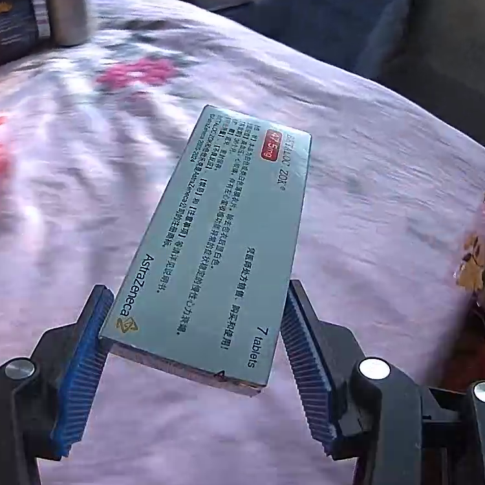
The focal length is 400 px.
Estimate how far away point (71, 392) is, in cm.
7.4
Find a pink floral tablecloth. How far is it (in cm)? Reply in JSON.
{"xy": [4, 295], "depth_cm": 21.8}
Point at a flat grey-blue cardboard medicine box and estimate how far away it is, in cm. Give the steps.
Position in the image: (220, 247)
Endpoints: (144, 234), (290, 275)
Apparent size = √((290 − 144)² + (275 − 234)²) = 152 px
Real size ≈ 4.4 cm
Depth = focal length × real size / apparent size = 400 × 4.4 / 152 = 11.6 cm
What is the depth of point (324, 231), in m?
0.259
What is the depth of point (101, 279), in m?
0.231
